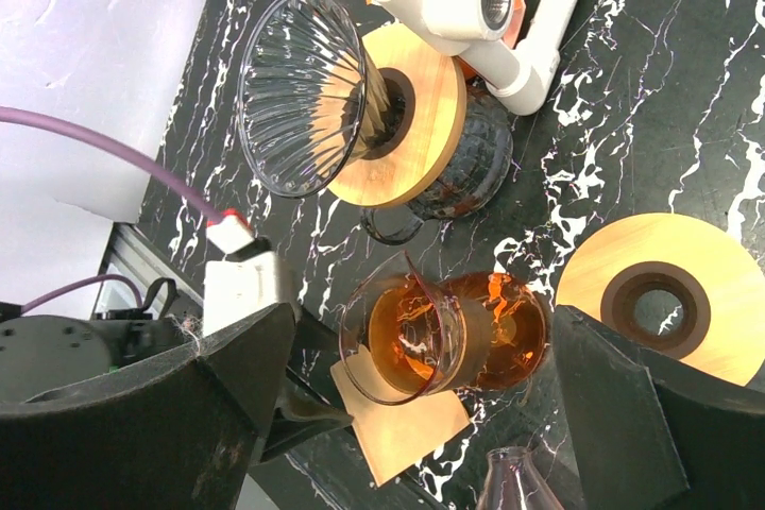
Would moving the gripper 8 centimetres in its pointing direction leave it still before the tan paper coffee filter seen at (403,430)? Yes or no?
=> No
In which lateral direction, left or right, does the tan paper coffee filter seen at (403,430) sit relative to the gripper?
=> Left
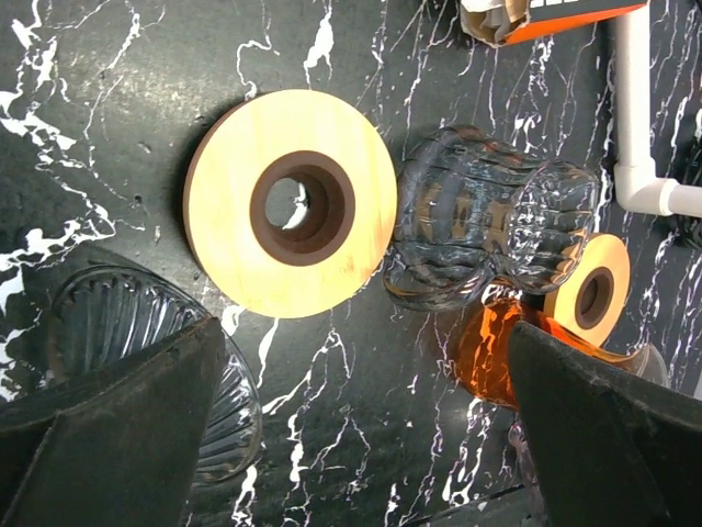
Would moving the gripper 6 centimetres in its pointing direction leave it still before the wooden disc seen at (296,136)? Yes or no?
=> Yes
In which lateral direction, left or right, does the wooden disc seen at (296,136) sit relative to the gripper?
=> Left
